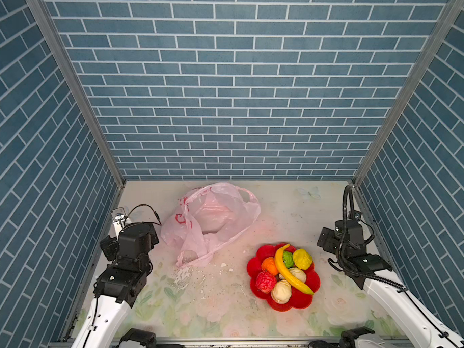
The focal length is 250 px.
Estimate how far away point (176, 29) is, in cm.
76.7
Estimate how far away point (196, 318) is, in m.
0.827
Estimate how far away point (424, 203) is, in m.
0.844
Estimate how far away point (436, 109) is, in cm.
80.7
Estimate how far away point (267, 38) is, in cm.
78.8
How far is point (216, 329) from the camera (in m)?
0.806
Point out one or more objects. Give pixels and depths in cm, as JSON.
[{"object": "red fake strawberry", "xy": [265, 280], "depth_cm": 83.3}]
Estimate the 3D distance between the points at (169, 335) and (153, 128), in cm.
78.7
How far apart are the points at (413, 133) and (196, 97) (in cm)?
80.6
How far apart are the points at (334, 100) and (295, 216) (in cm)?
48.9
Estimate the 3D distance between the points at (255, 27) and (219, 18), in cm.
11.1
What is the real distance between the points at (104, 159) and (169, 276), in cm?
61.6
